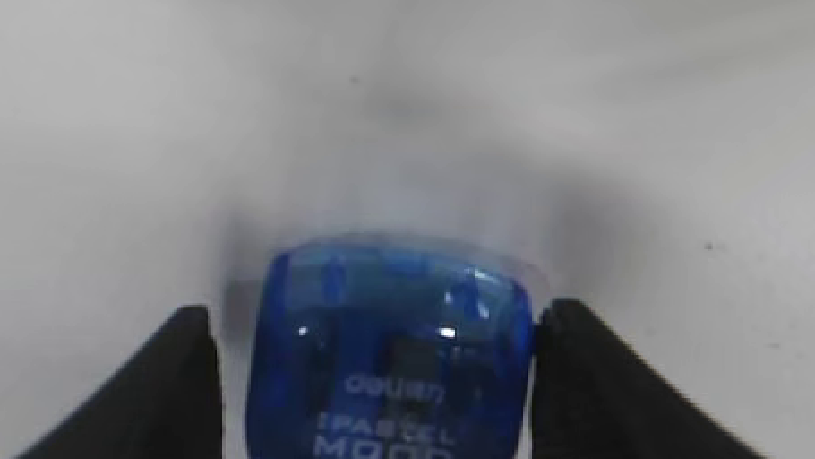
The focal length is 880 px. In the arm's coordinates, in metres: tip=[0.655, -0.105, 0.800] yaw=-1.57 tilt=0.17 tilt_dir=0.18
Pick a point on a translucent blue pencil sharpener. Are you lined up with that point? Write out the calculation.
Translucent blue pencil sharpener: pixel (391, 348)
Spot straight below the gripper: (372, 328)
Gap right in the image ~ 0.003 m
Gap up in the image ~ 0.000 m
Image right, in the arm's axes = (cos(yaw), sin(yaw)) = (cos(-1.57), sin(-1.57)) = (0.001, -1.000)
Image up, in the arm's axes = (-sin(yaw), cos(yaw)) = (1.000, 0.001)
Move = gap right * image right + gap up * image up = 0.003 * (0.001, -1.000) + 0.000 * (1.000, 0.001) = (0.000, -0.003) m
Goal = tip + move = (0.655, -0.105) + (0.000, -0.003) = (0.655, -0.108) m
Length of the move = sqrt(0.000**2 + (-0.003)**2) = 0.003 m
Lined up (within 0.02 m)? 0.003 < 0.02, so yes
